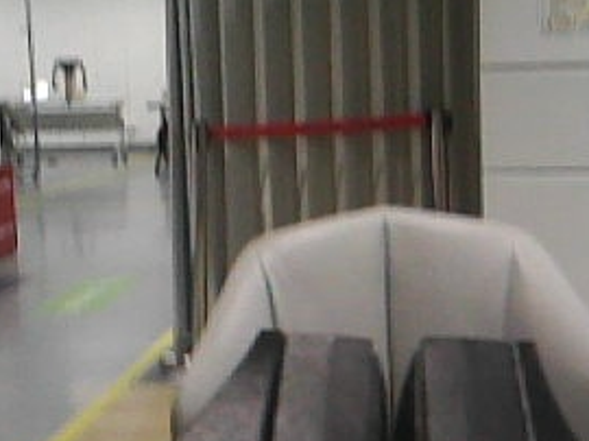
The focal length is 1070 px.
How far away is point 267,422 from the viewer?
98 mm

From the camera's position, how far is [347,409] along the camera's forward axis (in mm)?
103

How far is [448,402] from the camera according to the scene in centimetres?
10.1

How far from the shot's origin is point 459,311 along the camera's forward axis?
3.970 feet

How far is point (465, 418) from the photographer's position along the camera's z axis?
9.9cm

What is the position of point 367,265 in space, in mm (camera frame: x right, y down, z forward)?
(85, 52, 1246)

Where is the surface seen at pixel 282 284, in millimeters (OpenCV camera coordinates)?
(-13, 72, 1217)

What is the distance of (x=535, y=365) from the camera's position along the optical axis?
0.11m

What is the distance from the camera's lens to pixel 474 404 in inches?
3.98

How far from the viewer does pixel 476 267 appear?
1.21 metres

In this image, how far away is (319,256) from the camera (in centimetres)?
123.7

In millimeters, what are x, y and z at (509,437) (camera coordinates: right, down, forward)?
(19, 20, 96)
